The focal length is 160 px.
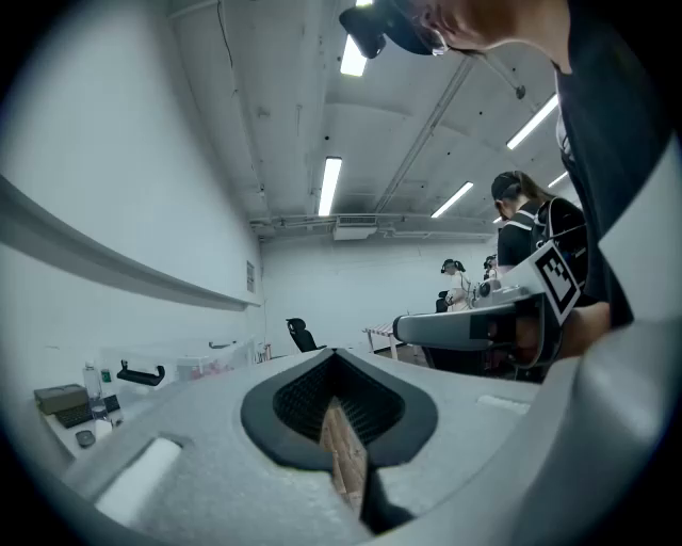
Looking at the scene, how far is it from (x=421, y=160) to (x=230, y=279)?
158.57 inches

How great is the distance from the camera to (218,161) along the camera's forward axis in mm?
1589

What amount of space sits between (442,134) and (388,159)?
1.167 meters

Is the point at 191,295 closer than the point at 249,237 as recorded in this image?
Yes

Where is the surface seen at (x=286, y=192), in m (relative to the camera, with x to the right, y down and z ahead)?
(-0.954, -1.443, 2.782)

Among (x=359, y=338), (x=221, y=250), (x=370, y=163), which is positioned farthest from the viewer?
(x=359, y=338)

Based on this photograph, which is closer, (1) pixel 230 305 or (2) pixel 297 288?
(1) pixel 230 305

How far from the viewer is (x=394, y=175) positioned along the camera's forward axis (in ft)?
9.345

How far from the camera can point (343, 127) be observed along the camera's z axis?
183.6 centimetres

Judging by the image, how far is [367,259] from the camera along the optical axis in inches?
161.47

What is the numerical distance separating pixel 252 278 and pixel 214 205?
1635mm

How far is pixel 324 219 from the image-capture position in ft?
11.701

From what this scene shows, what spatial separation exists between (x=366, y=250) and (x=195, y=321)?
377.3cm

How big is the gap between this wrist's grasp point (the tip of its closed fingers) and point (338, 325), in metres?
3.646

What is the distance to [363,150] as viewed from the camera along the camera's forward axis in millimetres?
2274

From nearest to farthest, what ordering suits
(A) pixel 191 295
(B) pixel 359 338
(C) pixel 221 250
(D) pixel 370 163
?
(A) pixel 191 295 → (C) pixel 221 250 → (D) pixel 370 163 → (B) pixel 359 338

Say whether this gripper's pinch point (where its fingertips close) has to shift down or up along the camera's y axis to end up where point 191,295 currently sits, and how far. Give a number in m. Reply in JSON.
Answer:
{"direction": "down", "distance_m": 0.215}

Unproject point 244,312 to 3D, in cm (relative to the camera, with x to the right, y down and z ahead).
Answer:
(-166.0, 78.7, 261.2)

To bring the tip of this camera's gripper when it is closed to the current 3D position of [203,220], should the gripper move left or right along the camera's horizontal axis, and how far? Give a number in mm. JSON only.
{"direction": "left", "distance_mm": 1415}

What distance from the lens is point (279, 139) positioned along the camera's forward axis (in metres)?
1.763

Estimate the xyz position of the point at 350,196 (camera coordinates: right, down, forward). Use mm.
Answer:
(287, -1599, 3358)

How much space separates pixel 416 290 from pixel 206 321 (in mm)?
4460

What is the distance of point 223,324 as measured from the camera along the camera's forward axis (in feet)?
5.967

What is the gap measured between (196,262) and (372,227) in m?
3.311

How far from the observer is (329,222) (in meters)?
3.598

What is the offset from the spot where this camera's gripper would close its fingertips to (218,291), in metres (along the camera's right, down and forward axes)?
(-1.389, 0.210, 1.522)

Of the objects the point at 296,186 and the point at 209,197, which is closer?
the point at 209,197
